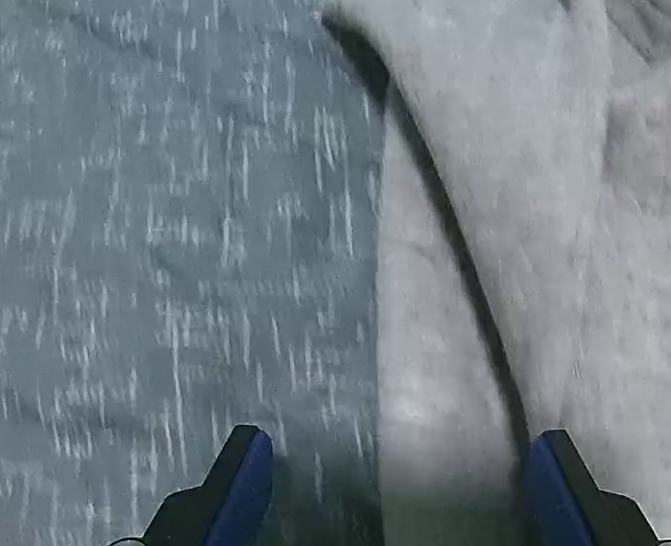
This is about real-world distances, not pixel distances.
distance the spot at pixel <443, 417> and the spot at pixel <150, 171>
Looks like 4.8 inches.
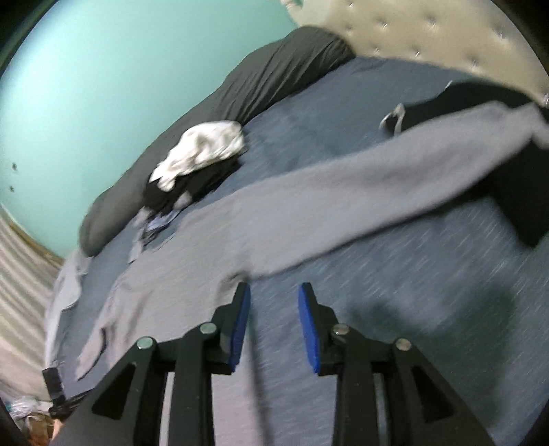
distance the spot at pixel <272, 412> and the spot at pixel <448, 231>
Looks like 10.2 inches.
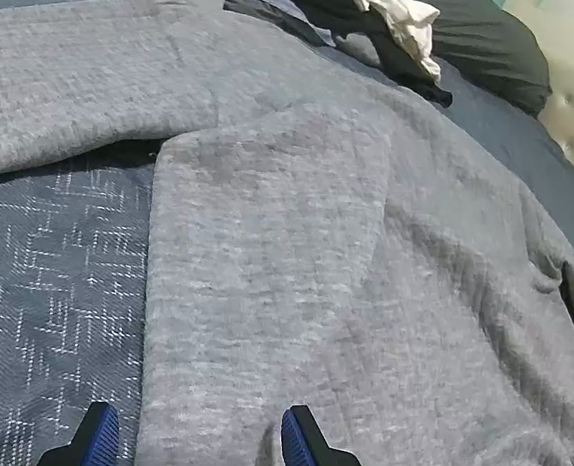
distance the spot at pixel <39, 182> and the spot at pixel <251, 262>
Looks like 4.0 inches.
